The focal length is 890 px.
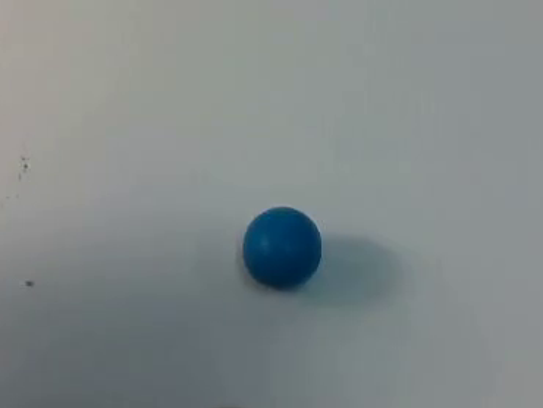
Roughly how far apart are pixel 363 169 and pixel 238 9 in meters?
0.14

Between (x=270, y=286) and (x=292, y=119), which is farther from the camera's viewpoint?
(x=292, y=119)

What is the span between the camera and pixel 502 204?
0.51m

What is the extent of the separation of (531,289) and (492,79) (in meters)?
0.14

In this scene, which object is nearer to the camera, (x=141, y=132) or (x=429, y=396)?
(x=429, y=396)

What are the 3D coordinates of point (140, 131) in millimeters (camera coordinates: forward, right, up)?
(526, -77, 43)

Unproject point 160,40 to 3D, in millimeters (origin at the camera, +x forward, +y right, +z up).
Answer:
(562, -70, 103)

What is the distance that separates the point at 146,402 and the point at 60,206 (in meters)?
0.13

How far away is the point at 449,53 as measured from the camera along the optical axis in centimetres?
56.9

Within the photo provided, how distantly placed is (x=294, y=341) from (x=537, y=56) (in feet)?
0.81

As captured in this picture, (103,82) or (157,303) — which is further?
(103,82)

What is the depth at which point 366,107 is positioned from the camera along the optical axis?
1.784 feet

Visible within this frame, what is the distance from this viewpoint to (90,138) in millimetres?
521

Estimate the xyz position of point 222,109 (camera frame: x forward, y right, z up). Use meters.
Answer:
(0.537, -0.030, 0.057)

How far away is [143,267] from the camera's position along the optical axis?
479 mm

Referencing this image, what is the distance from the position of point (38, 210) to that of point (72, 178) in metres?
0.03

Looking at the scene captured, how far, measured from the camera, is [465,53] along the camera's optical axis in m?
0.57

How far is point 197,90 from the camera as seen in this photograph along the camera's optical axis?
543 mm

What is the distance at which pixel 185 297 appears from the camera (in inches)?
18.55

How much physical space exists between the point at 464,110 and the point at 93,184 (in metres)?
0.23

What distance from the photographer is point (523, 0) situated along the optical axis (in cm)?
59.5
